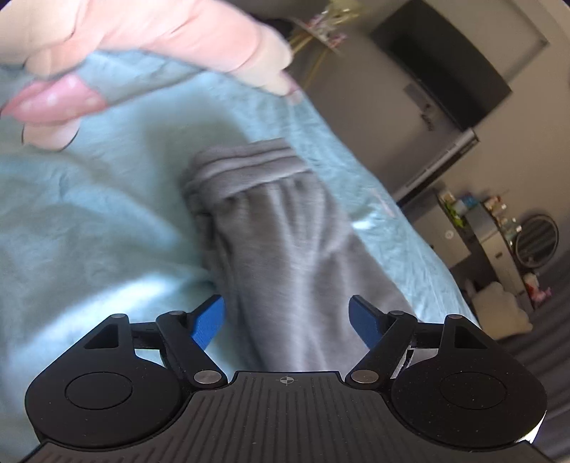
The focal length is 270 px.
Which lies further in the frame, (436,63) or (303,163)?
(436,63)

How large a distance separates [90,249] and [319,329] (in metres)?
0.194

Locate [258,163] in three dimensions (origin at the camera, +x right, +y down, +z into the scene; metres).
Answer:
(-0.025, -0.064, 0.233)

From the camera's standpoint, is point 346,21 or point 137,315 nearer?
point 137,315

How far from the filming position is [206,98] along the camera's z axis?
1.170ft

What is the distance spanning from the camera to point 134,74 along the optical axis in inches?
11.05

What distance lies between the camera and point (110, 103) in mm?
229

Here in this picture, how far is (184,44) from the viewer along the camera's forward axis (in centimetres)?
33.8

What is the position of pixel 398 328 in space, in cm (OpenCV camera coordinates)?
(4.0, 3.3, 8.5)

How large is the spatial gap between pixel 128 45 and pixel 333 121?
1.762 metres

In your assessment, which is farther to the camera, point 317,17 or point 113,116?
point 317,17

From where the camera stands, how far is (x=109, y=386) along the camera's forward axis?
48mm

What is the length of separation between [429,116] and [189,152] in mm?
1855

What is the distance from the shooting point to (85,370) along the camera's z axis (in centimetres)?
5.1

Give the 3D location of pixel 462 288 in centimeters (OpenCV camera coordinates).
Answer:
(116.7, 35.4, 147.1)

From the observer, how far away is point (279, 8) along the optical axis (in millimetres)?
1555

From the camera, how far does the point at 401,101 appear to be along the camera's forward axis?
62.74 inches

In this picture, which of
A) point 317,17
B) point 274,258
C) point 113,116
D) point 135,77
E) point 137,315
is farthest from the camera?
point 317,17

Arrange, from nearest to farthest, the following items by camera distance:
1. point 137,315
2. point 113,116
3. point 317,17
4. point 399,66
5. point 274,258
point 137,315, point 274,258, point 113,116, point 317,17, point 399,66

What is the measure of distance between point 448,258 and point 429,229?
0.228 meters

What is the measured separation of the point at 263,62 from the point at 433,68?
154.9 centimetres

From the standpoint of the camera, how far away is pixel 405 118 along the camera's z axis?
64.14 inches

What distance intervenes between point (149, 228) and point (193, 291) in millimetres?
58
